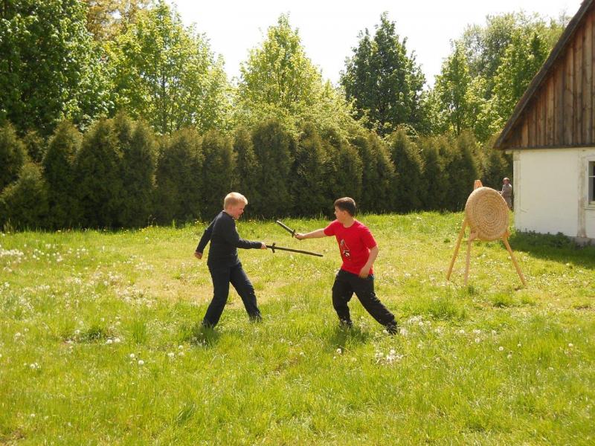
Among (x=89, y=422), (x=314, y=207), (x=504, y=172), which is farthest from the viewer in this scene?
(x=504, y=172)

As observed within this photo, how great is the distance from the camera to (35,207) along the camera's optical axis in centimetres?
1852

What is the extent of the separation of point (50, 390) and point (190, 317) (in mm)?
3085

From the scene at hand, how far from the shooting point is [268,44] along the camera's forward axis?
33.3 meters

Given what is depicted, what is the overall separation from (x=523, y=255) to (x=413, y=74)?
30.1m

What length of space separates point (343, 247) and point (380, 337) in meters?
1.29

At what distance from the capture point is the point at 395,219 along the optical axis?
2352cm

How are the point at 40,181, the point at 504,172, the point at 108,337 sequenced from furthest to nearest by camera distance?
the point at 504,172 → the point at 40,181 → the point at 108,337

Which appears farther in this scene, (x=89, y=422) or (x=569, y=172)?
(x=569, y=172)

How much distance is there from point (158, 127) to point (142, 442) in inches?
1115

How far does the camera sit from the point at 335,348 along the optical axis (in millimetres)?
7055

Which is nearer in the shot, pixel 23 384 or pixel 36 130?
pixel 23 384

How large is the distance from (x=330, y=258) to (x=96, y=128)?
10.1 meters

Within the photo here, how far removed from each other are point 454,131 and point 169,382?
1626 inches

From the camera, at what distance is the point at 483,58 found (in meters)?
60.0

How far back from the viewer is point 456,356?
6617 mm

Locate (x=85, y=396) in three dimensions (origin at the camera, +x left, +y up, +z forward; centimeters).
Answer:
(207, -170, 557)

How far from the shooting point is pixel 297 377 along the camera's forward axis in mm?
6266

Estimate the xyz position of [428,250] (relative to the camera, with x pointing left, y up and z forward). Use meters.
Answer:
(-3.74, -0.77, 16.27)

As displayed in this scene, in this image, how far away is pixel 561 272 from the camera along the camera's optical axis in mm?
12750

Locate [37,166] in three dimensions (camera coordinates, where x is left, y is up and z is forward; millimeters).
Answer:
(8502, 1837, 18656)

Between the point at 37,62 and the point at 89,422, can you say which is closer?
the point at 89,422

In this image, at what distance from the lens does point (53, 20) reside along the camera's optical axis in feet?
70.1
